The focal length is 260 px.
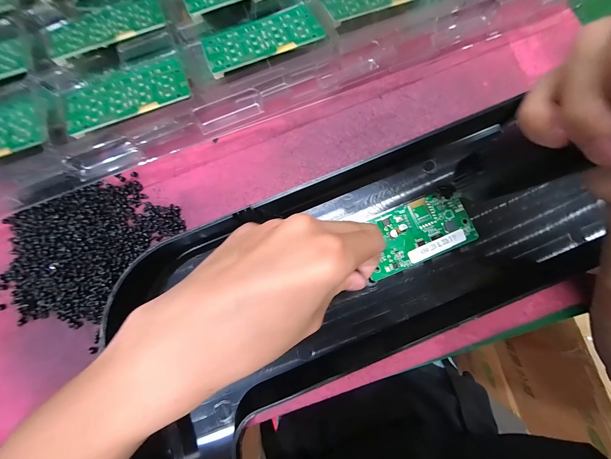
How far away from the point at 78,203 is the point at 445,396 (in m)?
0.469

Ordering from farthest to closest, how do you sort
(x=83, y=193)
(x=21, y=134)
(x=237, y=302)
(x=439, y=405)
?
(x=439, y=405)
(x=83, y=193)
(x=21, y=134)
(x=237, y=302)

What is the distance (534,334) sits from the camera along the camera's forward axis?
1.711ft

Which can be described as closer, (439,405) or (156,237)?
(156,237)

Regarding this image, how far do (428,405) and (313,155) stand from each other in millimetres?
336

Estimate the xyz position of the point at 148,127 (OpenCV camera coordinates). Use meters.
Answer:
(-0.122, -0.079, 0.203)

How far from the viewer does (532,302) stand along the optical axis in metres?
0.212

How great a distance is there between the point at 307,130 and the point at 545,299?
0.803ft

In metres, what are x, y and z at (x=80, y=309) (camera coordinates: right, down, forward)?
(-0.188, 0.067, 0.220)

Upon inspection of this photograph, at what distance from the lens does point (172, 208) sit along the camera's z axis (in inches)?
9.33

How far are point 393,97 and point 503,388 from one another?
80.8 centimetres

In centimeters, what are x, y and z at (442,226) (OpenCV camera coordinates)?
(11.3, -0.2, 21.7)

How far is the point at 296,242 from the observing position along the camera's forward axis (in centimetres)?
13.1

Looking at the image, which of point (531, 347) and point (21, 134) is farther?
point (531, 347)

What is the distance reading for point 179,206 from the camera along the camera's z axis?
0.238 m

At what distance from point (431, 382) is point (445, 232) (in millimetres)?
266

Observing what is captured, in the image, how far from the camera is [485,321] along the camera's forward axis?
0.212 m

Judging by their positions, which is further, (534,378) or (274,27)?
(534,378)

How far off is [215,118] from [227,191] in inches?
2.44

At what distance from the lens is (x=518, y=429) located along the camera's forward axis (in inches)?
25.04

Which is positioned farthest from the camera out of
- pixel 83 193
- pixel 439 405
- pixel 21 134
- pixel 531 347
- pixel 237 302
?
pixel 531 347

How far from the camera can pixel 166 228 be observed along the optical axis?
231 mm

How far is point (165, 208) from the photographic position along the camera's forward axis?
237mm
